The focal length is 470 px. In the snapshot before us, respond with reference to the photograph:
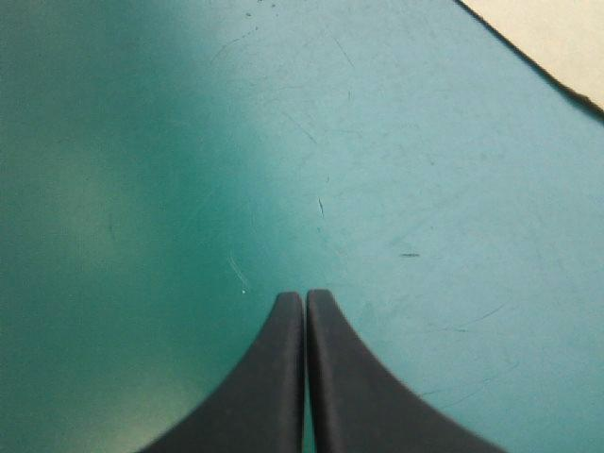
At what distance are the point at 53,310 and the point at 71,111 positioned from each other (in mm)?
119

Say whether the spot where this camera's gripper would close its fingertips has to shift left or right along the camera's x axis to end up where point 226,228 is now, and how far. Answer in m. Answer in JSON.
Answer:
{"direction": "left", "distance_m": 0.040}

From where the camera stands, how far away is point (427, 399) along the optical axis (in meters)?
0.207

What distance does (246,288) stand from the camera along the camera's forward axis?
23.4 cm

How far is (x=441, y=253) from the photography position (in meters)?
0.229

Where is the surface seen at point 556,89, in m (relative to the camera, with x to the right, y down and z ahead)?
(0.138, -0.061, 0.251)

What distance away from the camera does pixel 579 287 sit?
216 mm

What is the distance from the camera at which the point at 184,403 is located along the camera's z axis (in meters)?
0.219

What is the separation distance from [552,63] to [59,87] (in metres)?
0.288

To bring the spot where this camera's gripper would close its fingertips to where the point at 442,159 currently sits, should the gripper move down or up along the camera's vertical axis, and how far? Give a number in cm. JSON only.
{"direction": "up", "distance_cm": 5.5}

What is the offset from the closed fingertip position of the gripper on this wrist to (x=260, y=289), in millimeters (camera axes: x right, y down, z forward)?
(-21, 12, 114)

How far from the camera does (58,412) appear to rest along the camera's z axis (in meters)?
0.225

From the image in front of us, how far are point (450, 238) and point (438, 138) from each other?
0.182 ft

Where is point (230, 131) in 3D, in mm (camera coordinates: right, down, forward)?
(-39, -41, 267)

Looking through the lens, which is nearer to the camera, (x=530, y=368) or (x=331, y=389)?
(x=331, y=389)

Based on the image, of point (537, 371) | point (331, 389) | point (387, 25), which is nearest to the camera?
point (331, 389)

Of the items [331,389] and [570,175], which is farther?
[570,175]

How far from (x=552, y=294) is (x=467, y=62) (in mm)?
132

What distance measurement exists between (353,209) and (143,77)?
6.07 inches

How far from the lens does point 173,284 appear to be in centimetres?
24.0

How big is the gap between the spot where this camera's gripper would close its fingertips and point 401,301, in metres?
0.115

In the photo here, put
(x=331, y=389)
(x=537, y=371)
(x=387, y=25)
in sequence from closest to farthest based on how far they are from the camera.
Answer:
(x=331, y=389) → (x=537, y=371) → (x=387, y=25)

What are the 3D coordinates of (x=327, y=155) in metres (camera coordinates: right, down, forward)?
(0.016, -0.026, 0.255)

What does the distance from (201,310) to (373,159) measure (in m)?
0.118

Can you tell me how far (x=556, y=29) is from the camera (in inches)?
10.33

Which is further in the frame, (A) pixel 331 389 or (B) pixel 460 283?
(B) pixel 460 283

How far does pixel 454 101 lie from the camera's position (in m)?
0.257
